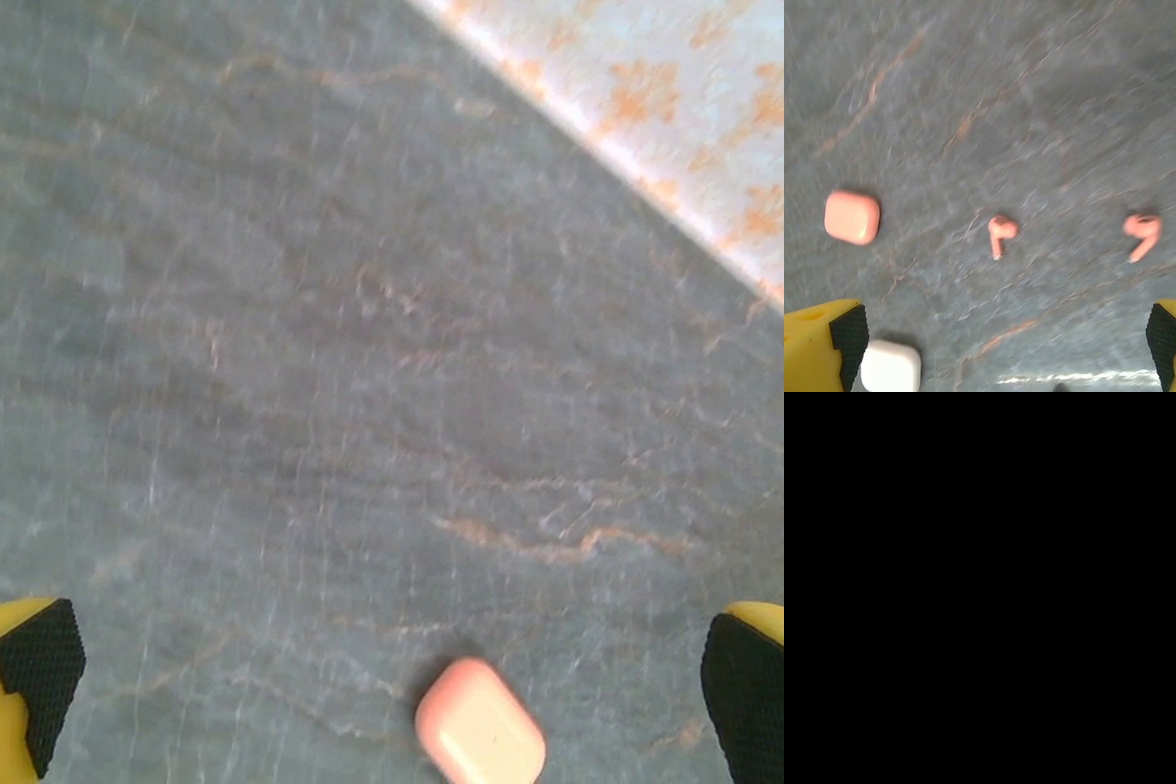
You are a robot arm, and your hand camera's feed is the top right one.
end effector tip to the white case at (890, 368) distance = 23.4 cm
